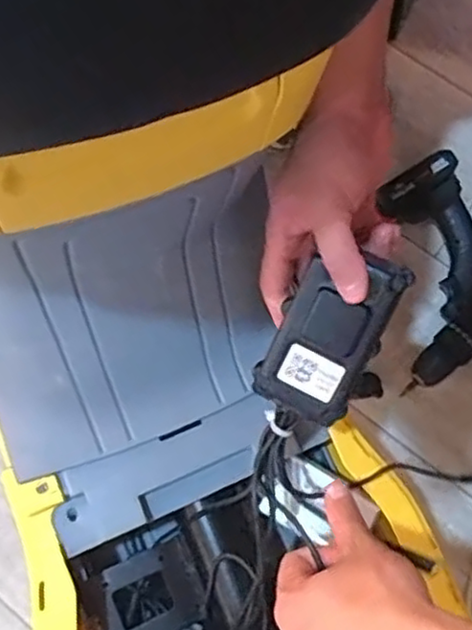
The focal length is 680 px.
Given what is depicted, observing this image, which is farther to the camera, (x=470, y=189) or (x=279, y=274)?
(x=470, y=189)

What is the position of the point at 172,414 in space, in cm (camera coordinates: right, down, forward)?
(-4.6, 7.2, 50.0)

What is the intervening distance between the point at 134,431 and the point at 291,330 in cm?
15.2

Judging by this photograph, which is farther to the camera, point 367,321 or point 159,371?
point 159,371

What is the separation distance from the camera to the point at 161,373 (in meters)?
0.485

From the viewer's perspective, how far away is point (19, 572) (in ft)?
2.495

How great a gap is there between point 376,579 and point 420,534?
0.665 ft

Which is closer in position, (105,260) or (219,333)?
(105,260)

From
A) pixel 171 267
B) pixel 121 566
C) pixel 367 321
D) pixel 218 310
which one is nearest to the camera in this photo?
pixel 367 321

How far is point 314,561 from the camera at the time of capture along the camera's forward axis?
40.2 centimetres

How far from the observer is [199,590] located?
1.763ft

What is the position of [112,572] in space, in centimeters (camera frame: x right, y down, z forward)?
(-9.4, 19.6, 53.5)

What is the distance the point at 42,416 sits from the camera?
1.587 ft

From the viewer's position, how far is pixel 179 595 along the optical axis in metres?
0.535

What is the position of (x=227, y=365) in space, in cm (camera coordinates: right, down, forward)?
(-0.6, 3.7, 50.5)

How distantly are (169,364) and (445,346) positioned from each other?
14.80 inches

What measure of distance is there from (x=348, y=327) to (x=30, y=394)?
0.738ft

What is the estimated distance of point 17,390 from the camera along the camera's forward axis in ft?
1.558

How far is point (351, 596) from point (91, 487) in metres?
0.229

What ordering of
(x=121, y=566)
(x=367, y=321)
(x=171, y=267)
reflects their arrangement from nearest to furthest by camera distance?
(x=367, y=321)
(x=171, y=267)
(x=121, y=566)

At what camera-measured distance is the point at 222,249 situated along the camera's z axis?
1.517 ft

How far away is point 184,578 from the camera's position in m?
0.539

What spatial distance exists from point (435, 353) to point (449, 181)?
0.625ft
